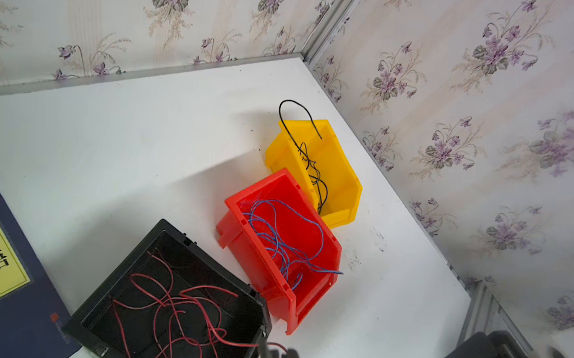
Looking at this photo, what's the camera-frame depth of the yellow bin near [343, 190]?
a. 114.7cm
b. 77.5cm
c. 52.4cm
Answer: c
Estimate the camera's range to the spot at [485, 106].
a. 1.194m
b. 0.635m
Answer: b
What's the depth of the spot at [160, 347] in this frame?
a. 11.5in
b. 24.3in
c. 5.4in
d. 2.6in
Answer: a
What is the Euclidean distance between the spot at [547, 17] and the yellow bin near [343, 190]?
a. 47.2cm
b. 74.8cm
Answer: a
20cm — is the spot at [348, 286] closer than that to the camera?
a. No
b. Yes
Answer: a
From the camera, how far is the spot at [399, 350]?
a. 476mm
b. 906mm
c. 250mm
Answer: a
